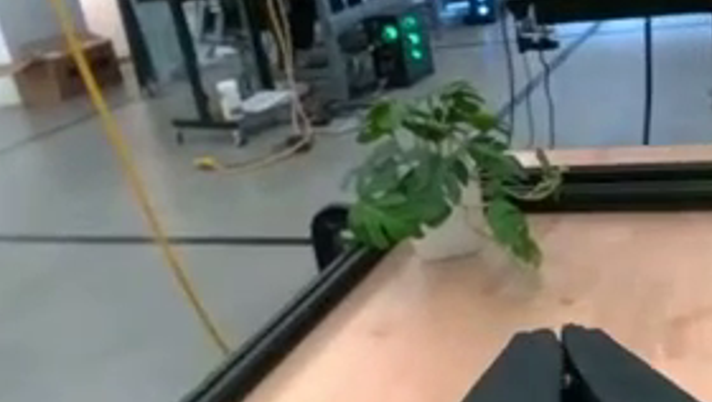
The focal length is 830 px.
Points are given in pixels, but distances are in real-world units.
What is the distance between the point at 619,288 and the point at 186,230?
9.787 feet

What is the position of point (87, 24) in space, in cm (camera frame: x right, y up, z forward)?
(-176.2, 118.1, 581.0)

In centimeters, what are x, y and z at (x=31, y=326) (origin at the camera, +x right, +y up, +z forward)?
(-104.4, -41.3, 286.1)

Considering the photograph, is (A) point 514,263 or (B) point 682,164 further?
(B) point 682,164

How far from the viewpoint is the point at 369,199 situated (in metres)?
0.633

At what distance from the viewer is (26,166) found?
4.951 metres

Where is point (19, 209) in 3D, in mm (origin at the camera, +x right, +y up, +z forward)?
(-1589, -44, 4203)

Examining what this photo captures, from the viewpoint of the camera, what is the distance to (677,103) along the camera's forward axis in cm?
314.5

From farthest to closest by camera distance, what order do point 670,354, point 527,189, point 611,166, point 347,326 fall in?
1. point 611,166
2. point 527,189
3. point 347,326
4. point 670,354

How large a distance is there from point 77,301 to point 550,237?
8.464 feet

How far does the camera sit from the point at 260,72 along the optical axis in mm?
4532

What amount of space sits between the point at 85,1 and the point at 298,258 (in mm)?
3586

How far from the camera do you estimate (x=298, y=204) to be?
342.5cm

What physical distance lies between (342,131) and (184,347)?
2070mm

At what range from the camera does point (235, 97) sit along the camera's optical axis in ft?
14.734

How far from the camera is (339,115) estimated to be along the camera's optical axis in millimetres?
4585

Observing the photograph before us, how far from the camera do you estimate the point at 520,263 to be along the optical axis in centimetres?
64.9

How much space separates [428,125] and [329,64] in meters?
4.027

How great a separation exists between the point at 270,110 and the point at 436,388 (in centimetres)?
404.7

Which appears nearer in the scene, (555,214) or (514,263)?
(514,263)

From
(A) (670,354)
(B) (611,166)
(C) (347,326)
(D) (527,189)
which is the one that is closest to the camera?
(A) (670,354)

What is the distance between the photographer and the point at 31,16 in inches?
237.63

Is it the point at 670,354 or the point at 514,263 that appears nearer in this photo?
the point at 670,354
